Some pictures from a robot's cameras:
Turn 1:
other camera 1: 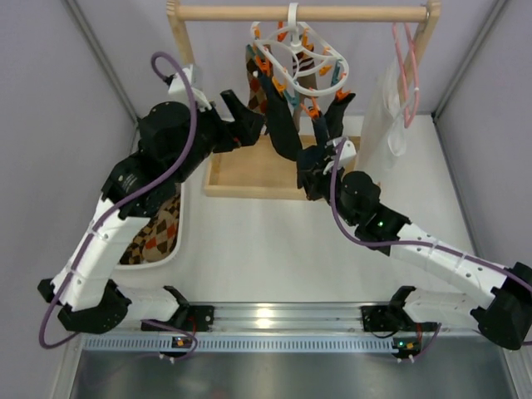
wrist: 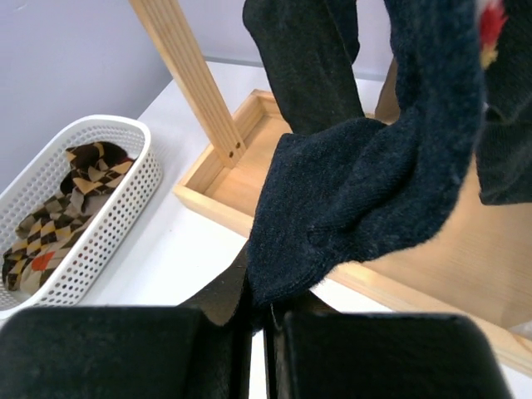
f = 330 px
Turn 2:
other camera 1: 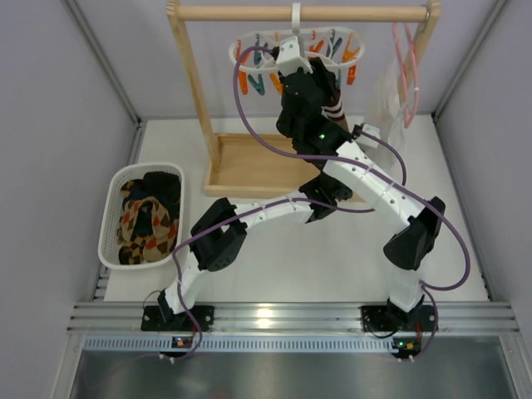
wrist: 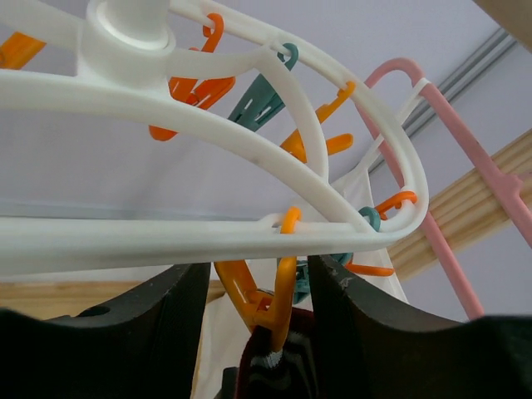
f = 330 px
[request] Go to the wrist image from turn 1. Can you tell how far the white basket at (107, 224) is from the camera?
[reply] 0.484 m
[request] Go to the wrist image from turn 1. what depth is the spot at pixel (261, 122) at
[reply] 0.593 m
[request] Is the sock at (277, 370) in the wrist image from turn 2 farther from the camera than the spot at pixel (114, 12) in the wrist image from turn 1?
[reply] no
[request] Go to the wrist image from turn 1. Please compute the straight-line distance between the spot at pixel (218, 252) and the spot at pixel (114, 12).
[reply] 0.577 m
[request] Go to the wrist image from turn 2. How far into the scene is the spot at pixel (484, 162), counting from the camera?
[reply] 0.239 m
